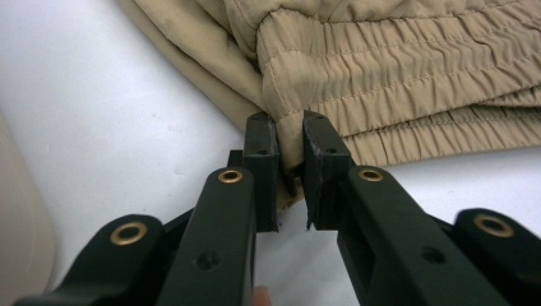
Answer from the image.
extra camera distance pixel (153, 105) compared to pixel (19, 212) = 3.6 centimeters.
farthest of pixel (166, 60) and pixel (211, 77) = Pixel (166, 60).
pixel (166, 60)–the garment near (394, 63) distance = 10.7 centimeters.
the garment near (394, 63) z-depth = 10.2 centimeters.
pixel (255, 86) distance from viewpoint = 10.0 centimeters.
